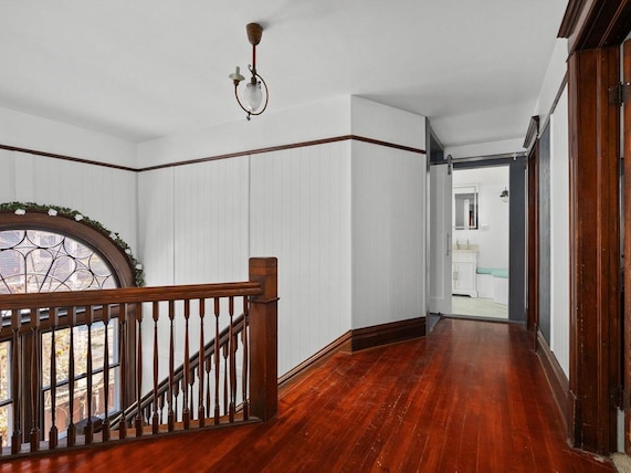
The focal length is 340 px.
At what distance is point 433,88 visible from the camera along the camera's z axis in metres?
3.17

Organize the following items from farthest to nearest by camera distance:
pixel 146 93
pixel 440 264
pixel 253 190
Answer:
pixel 440 264, pixel 253 190, pixel 146 93

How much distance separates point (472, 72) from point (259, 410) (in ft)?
9.86

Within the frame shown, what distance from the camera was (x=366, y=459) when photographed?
5.51ft

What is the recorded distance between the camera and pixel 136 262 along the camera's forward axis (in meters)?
4.94

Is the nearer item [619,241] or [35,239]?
[619,241]

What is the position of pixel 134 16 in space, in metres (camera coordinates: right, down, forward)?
(-1.13, -1.38, 2.18)

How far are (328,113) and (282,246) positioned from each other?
4.93ft

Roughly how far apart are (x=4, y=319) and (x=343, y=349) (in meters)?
3.63

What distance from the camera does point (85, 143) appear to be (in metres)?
4.54

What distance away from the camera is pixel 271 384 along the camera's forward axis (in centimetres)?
206

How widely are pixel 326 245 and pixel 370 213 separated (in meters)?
0.56

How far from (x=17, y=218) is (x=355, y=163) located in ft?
12.2

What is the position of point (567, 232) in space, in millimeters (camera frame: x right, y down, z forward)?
(1534, -23, 2058)

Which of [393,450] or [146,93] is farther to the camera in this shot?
[146,93]

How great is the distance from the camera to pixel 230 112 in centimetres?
390

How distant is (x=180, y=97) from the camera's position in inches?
138

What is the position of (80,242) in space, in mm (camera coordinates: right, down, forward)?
(-2997, 78, 4471)

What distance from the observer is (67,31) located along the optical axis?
7.73 feet

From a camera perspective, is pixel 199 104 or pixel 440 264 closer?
pixel 199 104

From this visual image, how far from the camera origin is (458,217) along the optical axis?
7.15 m

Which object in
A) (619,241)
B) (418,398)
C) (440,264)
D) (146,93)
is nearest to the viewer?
(619,241)

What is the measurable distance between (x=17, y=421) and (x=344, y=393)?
5.90ft
